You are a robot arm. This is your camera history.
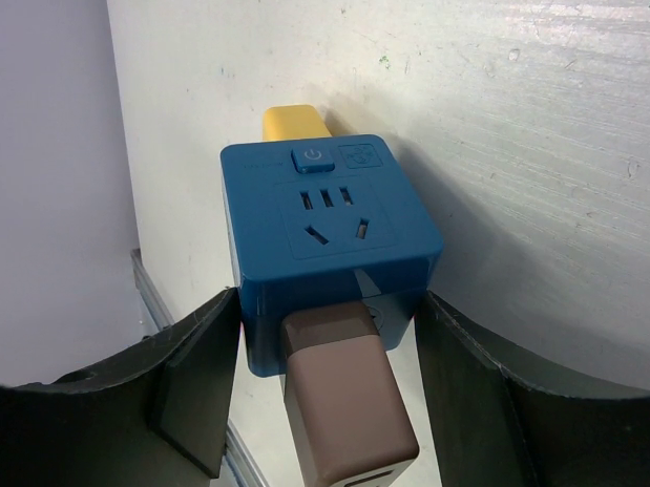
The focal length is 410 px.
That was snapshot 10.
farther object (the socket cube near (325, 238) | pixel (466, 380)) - The socket cube near (325, 238)
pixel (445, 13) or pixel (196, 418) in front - Pixel (196, 418)
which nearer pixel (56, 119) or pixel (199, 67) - Pixel (199, 67)
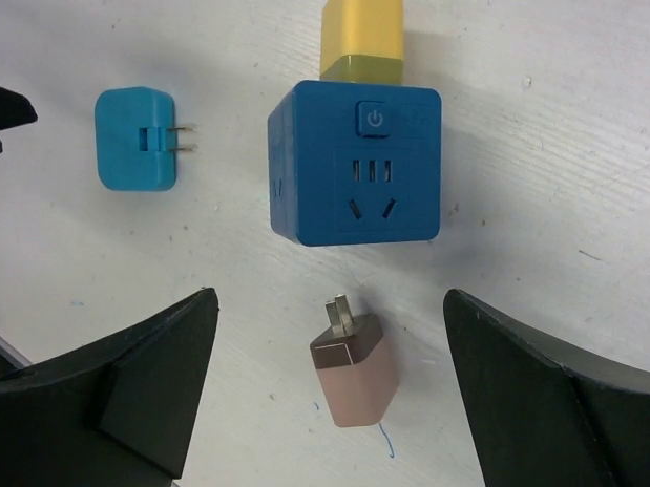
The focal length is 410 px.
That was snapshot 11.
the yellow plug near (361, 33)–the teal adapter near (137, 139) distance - 6.6 inches
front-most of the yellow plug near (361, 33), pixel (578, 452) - Pixel (578, 452)
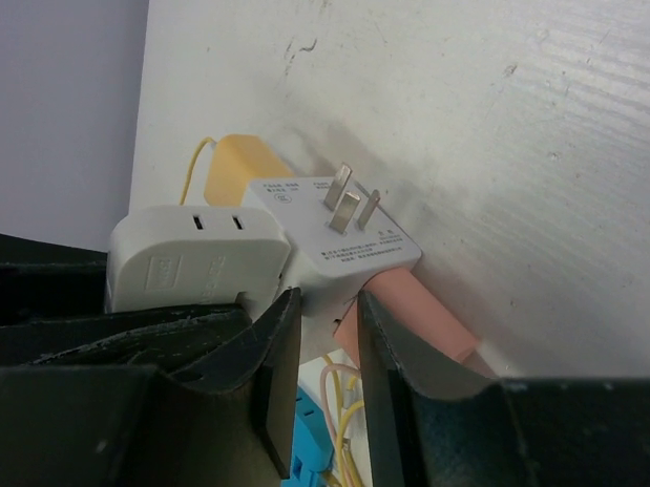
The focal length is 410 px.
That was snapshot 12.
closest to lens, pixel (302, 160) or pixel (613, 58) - Pixel (613, 58)
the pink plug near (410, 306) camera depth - 6.1 inches
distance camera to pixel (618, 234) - 4.7 inches
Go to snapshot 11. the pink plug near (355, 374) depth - 7.5 inches
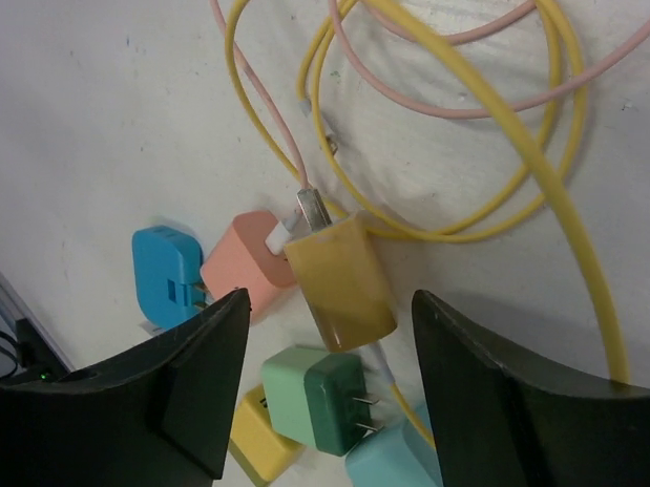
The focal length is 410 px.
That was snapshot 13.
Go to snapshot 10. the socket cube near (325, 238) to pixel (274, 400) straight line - 9.7 inches
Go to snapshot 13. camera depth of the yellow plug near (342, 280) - 5.4 inches
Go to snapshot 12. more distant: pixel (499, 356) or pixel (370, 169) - Pixel (370, 169)
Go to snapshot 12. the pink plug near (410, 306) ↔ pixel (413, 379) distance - 3.4 inches
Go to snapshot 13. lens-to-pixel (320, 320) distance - 5.6 inches
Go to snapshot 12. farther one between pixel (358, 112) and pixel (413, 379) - Pixel (358, 112)
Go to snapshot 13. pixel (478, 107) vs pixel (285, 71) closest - Pixel (478, 107)
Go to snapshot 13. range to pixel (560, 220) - 4.9 inches
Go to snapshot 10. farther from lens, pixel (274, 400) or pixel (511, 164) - Pixel (274, 400)
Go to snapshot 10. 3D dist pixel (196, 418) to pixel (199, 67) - 11.1 inches
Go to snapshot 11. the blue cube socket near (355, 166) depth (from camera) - 6.0 inches
